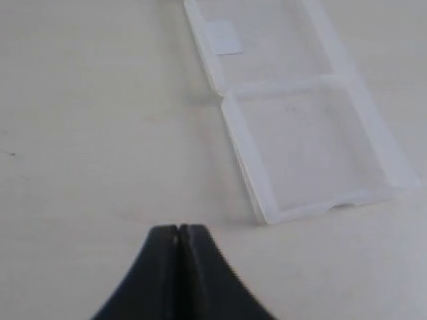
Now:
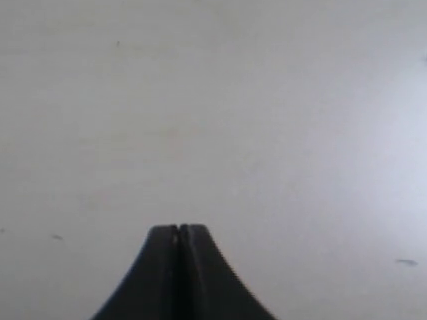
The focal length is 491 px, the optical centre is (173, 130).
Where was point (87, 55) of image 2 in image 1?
out of view
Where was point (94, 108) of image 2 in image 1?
out of view
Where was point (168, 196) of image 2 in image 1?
out of view
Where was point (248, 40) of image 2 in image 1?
out of view
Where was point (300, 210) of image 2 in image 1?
out of view
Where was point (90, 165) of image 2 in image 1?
out of view
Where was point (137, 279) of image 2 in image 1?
on the gripper
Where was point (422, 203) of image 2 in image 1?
out of view
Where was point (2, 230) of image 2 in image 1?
out of view
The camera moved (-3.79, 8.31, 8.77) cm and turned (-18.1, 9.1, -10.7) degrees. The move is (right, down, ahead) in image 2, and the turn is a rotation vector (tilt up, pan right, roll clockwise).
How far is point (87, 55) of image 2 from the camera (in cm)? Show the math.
In image 1: out of view, so can't triangulate
Depth by eye ≈ 18.1 cm
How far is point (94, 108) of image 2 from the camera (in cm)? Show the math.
In image 1: out of view, so can't triangulate
Depth by eye ≈ 17.9 cm
